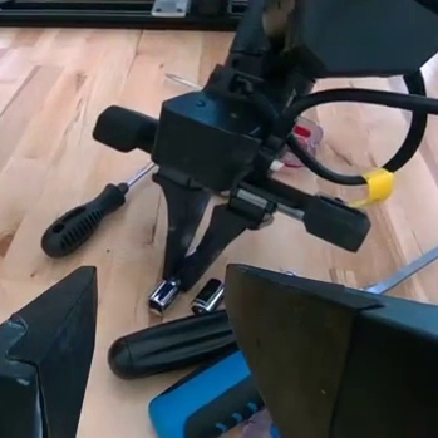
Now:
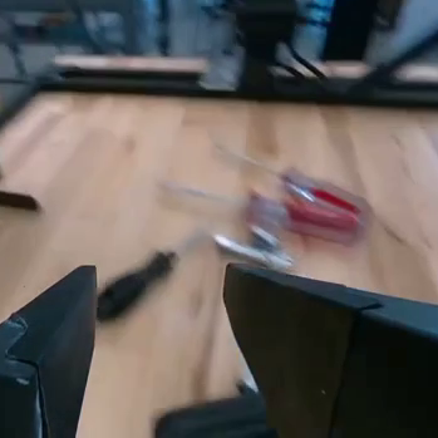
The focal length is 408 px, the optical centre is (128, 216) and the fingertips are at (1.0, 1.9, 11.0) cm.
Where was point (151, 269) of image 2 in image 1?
[104, 205]
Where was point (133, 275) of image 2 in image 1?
[85, 209]
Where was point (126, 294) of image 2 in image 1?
[78, 229]
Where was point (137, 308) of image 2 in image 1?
[92, 242]
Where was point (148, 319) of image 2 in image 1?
[104, 251]
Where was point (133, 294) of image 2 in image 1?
[88, 230]
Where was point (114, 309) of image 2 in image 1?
[66, 244]
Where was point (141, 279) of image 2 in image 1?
[95, 215]
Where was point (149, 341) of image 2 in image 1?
[105, 274]
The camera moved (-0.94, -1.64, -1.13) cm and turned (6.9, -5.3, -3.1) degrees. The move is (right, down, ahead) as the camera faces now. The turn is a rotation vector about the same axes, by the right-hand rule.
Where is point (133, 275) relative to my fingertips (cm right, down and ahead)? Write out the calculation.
In image 1: (85, 209)
Lens distortion: small
Without the rotation = (85, 209) rotated by (-6.9, 5.3, 3.1) degrees = (122, 257)
Shift in y = 257 - 275 = -18 px
Pixels from centre = 257 - 216 = 41 px
Depth = (focal length * move down - pixels from centre * move ahead) / shift = (408 * (-1.64) - 41 * (-1.13)) / (-18) = (-669.12 - (-46.33)) / (-18) = -622.79 / (-18) = 34.6 cm
Right of the camera = (x - centre x) * depth / focal length = (133 - 128) * 34.6 / 408 = 0.4 cm
Down from the camera = (y - centre y) * depth / focal length = (275 - 216) * 34.6 / 408 = 5.0 cm
From the fingertips = (right, down, depth) - fingertips = (0.4, 5.0, 34.6) - (1.0, 1.9, 11.0) = (-0.6, 3.1, 23.6) cm
If I closed now, would that point be between the fingertips? no
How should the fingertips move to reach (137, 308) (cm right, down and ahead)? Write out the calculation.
In image 1: (92, 242)
Lens distortion: small
Without the rotation = (92, 242) rotated by (-6.9, 5.3, 3.1) degrees = (127, 291)
Shift in y = 291 - 308 = -17 px
Pixels from centre = 291 - 216 = 75 px
Depth = (focal length * move down - pixels from centre * move ahead) / shift = (408 * (-1.64) - 75 * (-1.13)) / (-17) = (-669.12 - (-84.75)) / (-17) = -584.37 / (-17) = 34.4 cm
Right of the camera = (x - centre x) * depth / focal length = (137 - 128) * 34.4 / 408 = 0.8 cm
Down from the camera = (y - centre y) * depth / focal length = (308 - 216) * 34.4 / 408 = 7.8 cm
From the fingertips = (right, down, depth) - fingertips = (0.8, 7.8, 34.4) - (1.0, 1.9, 11.0) = (-0.2, 5.9, 23.4) cm
If I closed now, would that point be between the fingertips? no
